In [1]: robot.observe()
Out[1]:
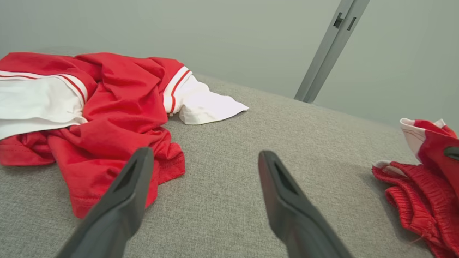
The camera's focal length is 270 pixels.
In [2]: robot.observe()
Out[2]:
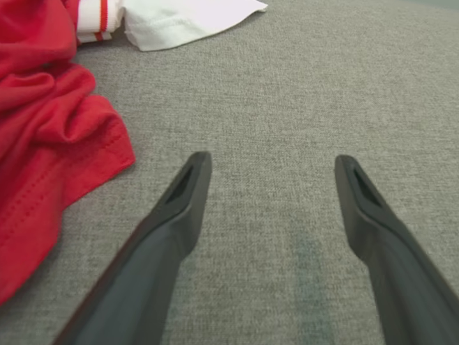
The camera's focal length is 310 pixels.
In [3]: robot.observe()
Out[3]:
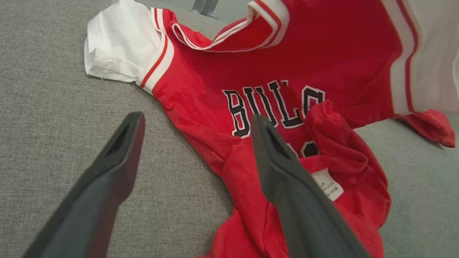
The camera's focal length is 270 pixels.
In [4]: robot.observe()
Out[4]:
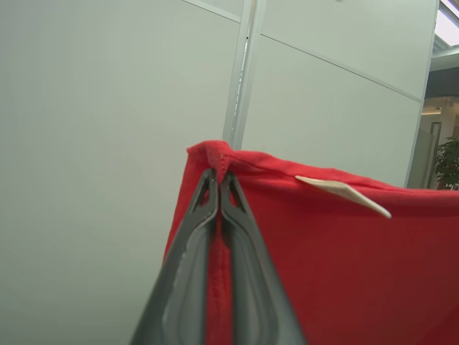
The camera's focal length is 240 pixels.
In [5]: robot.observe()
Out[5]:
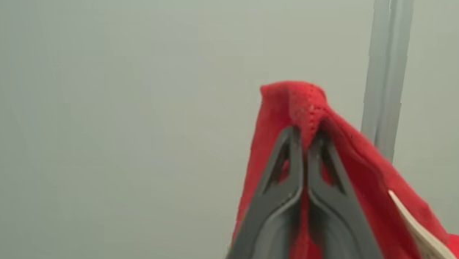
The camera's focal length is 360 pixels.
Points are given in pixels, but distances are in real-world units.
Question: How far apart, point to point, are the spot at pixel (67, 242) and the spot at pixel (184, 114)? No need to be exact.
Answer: That's roughly 23 centimeters.

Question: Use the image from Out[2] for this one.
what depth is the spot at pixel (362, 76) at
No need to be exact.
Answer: Close to 19 centimeters.

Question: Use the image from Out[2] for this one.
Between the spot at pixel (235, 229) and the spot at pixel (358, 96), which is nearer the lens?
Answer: The spot at pixel (235, 229) is closest.

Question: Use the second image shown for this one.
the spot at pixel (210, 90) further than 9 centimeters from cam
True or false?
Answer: True.

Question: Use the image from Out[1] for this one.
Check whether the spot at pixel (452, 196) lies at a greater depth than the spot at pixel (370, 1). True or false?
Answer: False.

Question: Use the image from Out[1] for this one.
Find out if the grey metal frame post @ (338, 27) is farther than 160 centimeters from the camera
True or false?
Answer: False.

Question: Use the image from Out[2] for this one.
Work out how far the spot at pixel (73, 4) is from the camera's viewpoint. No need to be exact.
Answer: Around 16 centimeters.

